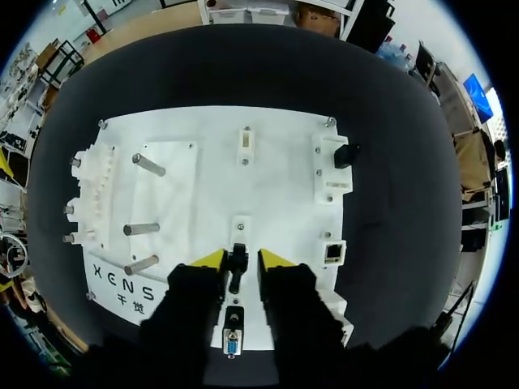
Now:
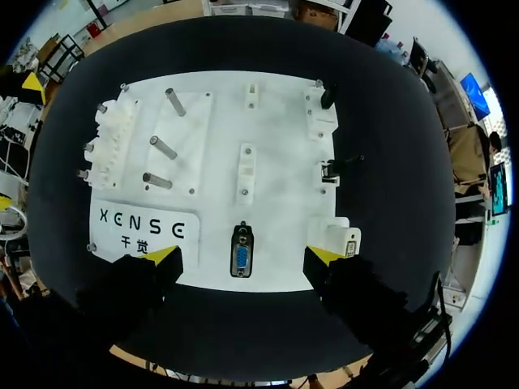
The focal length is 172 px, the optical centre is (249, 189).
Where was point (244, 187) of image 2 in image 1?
hidden
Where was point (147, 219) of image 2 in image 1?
[139, 285]
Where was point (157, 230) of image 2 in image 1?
[150, 297]
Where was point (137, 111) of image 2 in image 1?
[115, 161]
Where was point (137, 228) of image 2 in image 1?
[131, 291]
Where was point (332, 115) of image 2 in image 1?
[347, 177]
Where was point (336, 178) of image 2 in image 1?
[341, 257]
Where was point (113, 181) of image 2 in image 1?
[100, 241]
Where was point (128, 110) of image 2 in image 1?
[105, 162]
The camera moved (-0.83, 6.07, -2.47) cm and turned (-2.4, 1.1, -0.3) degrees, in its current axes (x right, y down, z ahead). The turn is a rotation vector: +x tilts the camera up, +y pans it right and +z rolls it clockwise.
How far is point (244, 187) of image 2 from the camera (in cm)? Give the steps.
Same point in image 1: hidden, so can't triangulate
Estimated depth ≈ 15.9 cm
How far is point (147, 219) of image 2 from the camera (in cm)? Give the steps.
Same point in image 1: (139, 285)
Lens distortion: too large to triangulate
Estimated depth ≈ 15.3 cm
